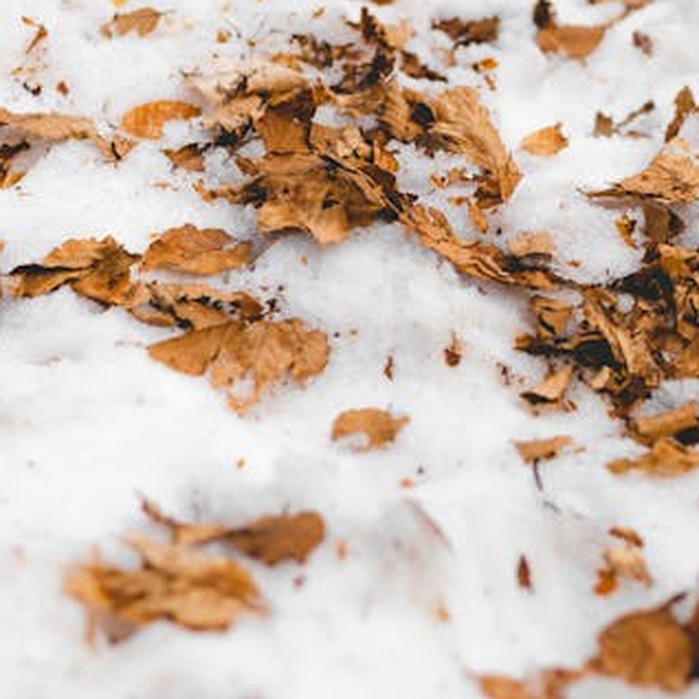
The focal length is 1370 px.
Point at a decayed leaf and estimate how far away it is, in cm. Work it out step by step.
Pixel: (165, 590)
Endpoints: (67, 590), (258, 592)
Apparent size = √((258 − 67)² + (592 − 590)²) = 191 px
True size ≈ 7.6 cm
Depth = focal length × true size / apparent size = 1370 × 7.6 / 191 = 54.5 cm
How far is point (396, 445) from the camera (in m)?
0.618
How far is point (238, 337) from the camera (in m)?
0.655
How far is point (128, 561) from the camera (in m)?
0.556
